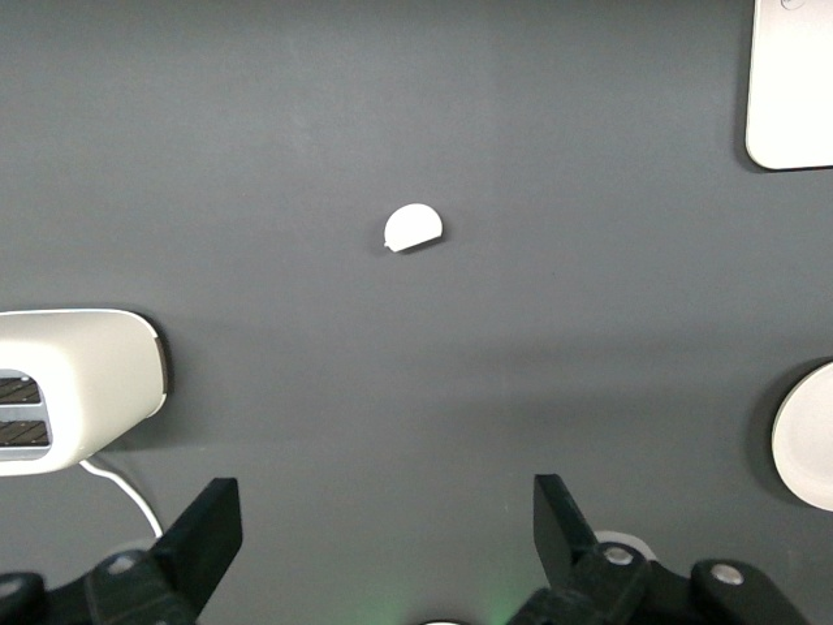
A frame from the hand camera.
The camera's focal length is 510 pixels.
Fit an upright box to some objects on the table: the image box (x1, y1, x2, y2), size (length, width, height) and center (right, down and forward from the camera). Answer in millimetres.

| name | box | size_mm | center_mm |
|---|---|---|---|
| white semicircular object | [385, 203, 443, 251] | [65, 44, 16] | [-5, -97, 565] |

